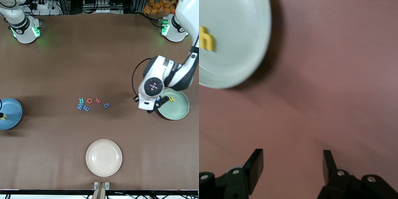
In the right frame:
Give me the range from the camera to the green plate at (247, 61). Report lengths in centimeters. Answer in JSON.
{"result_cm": 25}
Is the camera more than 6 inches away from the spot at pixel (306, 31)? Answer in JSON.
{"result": true}
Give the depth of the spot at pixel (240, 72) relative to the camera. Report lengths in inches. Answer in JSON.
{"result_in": 10}
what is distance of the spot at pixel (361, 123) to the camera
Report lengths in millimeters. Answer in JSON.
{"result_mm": 234}
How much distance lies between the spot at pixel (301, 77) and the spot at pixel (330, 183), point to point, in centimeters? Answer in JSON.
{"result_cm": 16}
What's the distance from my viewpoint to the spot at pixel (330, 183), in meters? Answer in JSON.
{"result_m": 0.10}
